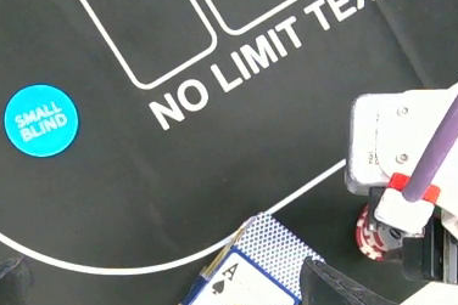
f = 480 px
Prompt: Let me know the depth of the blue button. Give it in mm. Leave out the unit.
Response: 334

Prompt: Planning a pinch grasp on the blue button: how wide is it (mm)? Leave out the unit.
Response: 50

